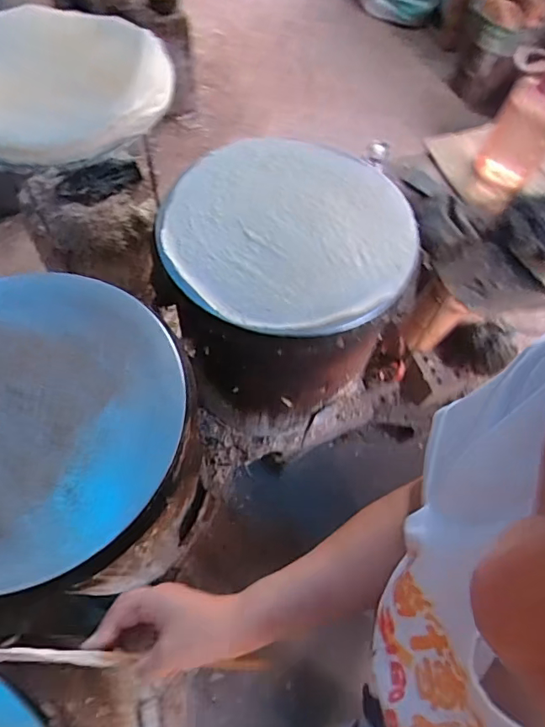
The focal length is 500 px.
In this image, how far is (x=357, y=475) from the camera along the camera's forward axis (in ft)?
4.727

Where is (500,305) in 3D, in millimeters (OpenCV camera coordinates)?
(388, -99, 843)

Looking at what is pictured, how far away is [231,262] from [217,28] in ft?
7.476

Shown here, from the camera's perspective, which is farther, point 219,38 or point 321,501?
point 219,38

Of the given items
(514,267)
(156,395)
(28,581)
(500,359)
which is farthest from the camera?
(500,359)

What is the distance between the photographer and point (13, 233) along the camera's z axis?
1.786 metres

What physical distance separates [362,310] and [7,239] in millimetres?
1607

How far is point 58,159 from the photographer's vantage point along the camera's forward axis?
2.546ft

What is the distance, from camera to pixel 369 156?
1559 millimetres

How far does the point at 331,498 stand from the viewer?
1.432m

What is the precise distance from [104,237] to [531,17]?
76.58 inches

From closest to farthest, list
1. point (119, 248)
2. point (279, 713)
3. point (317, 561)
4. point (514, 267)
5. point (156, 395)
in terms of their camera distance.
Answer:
point (317, 561) < point (156, 395) < point (514, 267) < point (119, 248) < point (279, 713)

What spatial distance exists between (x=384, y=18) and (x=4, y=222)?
6.452ft

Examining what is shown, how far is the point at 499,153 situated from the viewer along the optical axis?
3.166 ft

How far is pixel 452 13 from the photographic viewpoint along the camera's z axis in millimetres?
2239

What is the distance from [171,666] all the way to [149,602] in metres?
0.055

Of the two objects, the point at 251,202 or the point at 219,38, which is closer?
the point at 251,202

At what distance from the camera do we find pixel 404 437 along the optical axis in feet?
4.734

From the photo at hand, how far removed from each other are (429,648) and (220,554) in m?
1.082

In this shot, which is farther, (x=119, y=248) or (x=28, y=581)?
(x=119, y=248)

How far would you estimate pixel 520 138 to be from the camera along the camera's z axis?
0.951 metres

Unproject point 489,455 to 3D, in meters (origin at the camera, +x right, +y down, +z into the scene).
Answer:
(0.123, 0.052, 0.280)

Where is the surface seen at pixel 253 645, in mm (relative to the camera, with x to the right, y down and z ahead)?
(-16, 240, 422)
